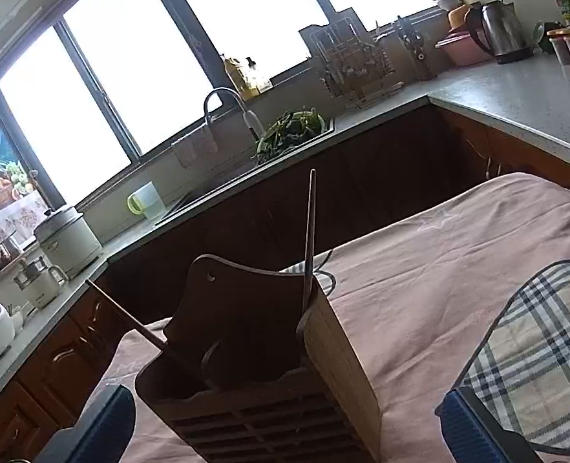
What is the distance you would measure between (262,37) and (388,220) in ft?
3.965

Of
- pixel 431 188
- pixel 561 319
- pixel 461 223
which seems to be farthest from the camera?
pixel 431 188

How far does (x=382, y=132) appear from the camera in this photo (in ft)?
4.271

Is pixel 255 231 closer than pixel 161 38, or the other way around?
pixel 255 231

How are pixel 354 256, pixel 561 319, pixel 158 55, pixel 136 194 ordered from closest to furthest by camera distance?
pixel 561 319 → pixel 354 256 → pixel 136 194 → pixel 158 55

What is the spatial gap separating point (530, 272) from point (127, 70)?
7.522 ft

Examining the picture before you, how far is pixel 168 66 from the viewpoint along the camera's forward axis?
203.6 cm

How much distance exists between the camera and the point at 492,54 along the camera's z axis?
1.199 m

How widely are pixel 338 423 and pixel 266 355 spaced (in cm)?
7.6

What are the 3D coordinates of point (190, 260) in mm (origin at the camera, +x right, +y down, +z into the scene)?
(-380, 114, 1577)

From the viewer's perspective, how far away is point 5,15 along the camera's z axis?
1.612m

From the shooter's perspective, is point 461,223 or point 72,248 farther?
point 72,248

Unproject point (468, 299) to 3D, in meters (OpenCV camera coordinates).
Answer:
(0.188, 0.067, 0.374)

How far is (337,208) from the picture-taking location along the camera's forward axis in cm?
143.1

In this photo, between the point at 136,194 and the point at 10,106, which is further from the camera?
the point at 10,106

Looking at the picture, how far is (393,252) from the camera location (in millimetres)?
542

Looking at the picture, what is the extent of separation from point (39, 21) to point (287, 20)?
1551 mm

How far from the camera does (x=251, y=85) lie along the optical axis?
1.844m

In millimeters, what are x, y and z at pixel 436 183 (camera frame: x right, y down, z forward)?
(539, -180, 1348)

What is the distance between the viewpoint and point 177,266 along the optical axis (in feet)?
5.222

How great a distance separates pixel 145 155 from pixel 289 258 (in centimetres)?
122.0

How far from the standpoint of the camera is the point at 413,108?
125.5cm

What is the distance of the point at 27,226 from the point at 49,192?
34.7 centimetres
